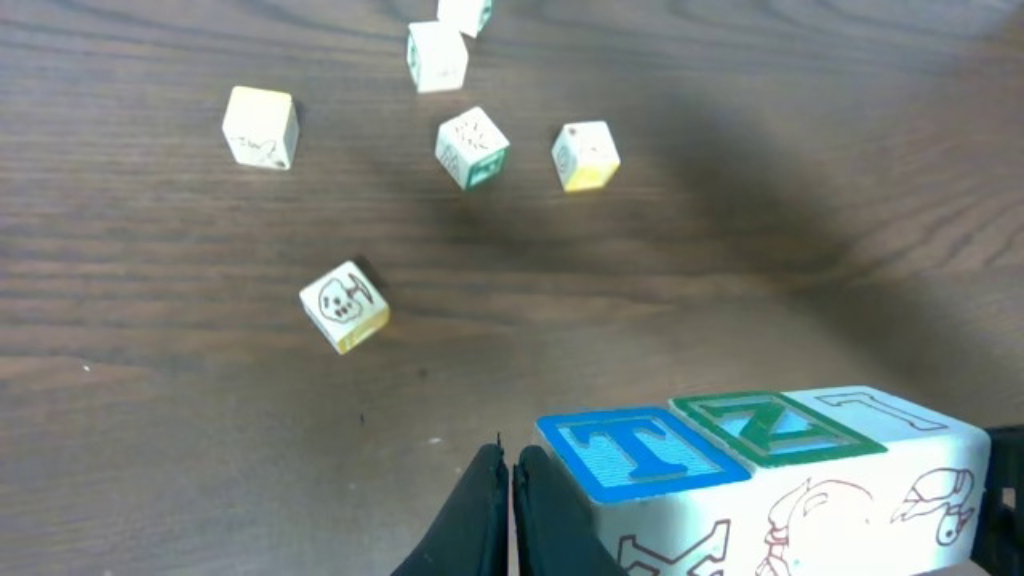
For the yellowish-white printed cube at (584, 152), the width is 0.039 meters.
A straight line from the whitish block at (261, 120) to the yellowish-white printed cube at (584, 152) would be 0.180 meters long.
